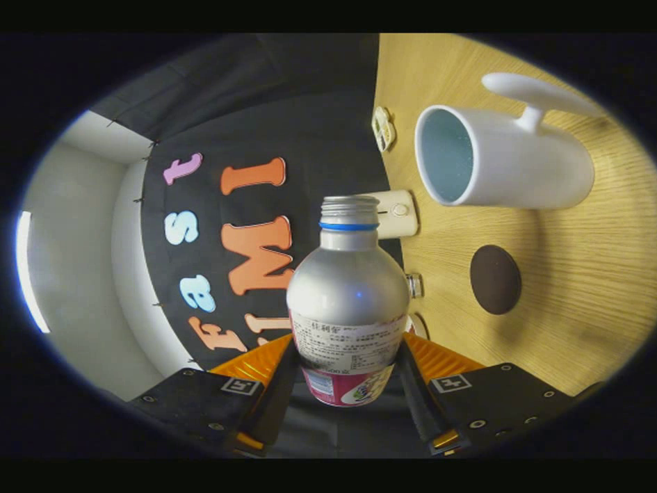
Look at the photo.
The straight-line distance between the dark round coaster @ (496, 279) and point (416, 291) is 314 millimeters.
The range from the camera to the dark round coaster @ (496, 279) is 221 millimeters.
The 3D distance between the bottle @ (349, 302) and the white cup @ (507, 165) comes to 119 millimeters.
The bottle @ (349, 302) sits 93 millimeters from the camera.
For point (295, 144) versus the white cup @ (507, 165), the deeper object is point (295, 144).
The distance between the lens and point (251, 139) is 796 millimeters.
